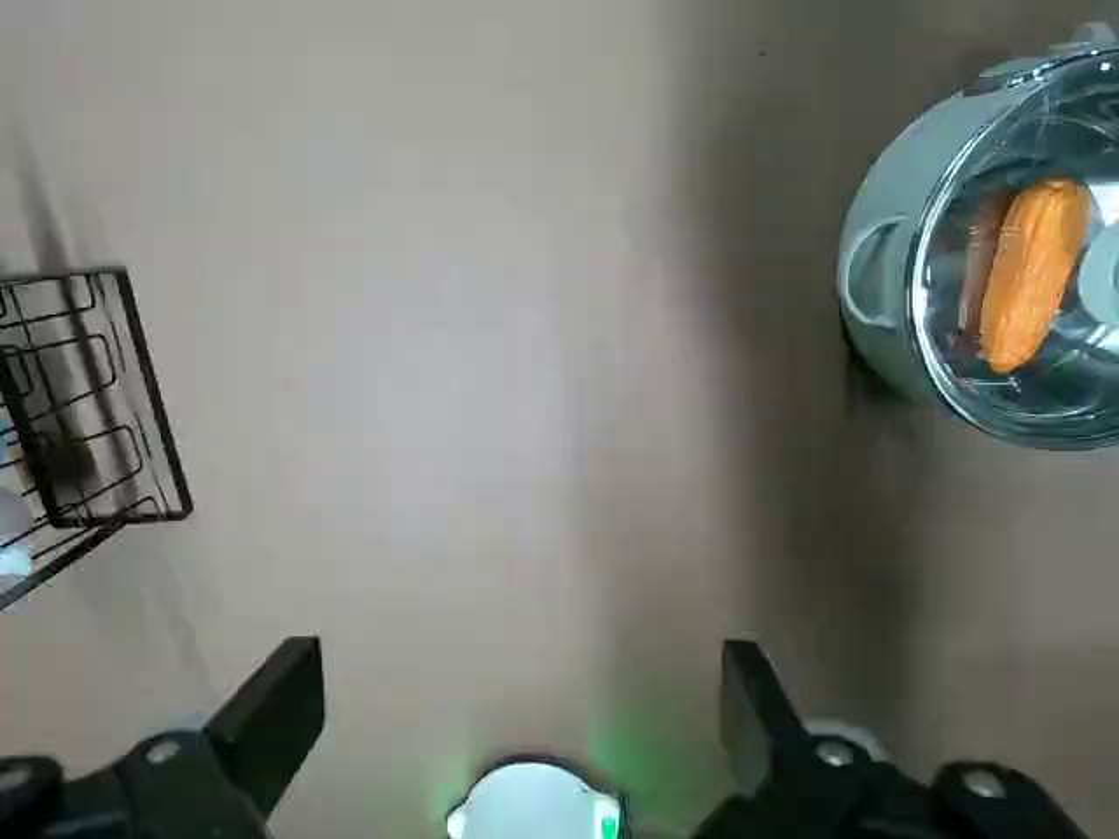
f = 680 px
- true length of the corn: 13.3 centimetres
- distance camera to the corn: 46.8 centimetres
